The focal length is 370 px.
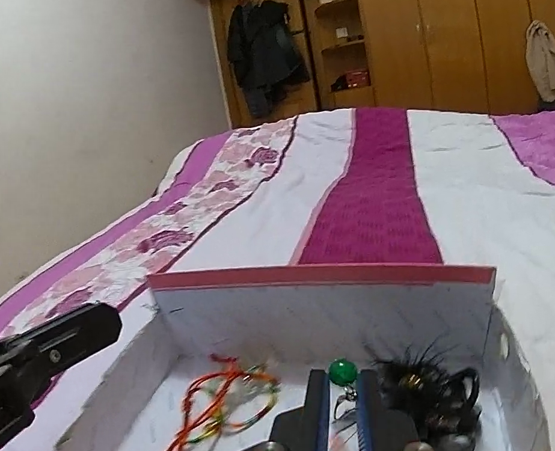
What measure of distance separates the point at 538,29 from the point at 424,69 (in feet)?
2.941

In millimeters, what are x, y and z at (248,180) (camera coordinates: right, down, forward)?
(-79, -121, 994)

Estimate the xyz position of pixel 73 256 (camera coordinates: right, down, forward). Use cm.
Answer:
(-47.2, 5.0, 75.5)

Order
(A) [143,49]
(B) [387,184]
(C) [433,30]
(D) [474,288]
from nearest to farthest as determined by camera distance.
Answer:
(D) [474,288]
(B) [387,184]
(C) [433,30]
(A) [143,49]

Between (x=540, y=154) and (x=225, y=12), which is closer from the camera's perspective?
(x=540, y=154)

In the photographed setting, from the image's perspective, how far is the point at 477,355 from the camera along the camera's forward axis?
0.754ft

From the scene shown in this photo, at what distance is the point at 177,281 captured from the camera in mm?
288

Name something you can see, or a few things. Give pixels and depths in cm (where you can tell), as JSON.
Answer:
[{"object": "wardrobe", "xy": [459, 14], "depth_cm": 199.6}, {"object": "green bead pendant", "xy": [341, 370]}]

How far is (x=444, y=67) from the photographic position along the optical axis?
216.6cm

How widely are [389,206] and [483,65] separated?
7.112ft

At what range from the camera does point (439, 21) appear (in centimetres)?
206.1

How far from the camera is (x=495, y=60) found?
2.015 metres

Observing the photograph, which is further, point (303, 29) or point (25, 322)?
point (303, 29)

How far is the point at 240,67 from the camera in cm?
304.9

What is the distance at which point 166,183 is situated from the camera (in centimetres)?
122.9

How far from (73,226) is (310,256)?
1.753m

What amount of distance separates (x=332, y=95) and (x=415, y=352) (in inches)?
111.95

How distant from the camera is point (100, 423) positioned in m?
0.217
